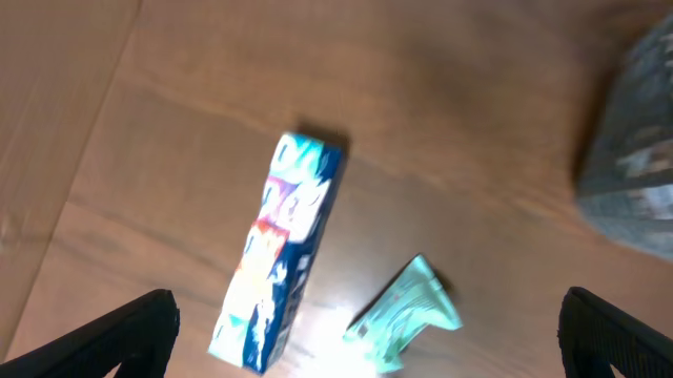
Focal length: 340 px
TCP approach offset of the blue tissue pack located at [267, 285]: 21.8 cm
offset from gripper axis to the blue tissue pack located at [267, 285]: left by 7.7 cm, then down by 18.6 cm
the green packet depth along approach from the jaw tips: 20.0 cm
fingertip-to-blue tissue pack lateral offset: left by 7.7 cm
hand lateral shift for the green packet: right by 7.9 cm
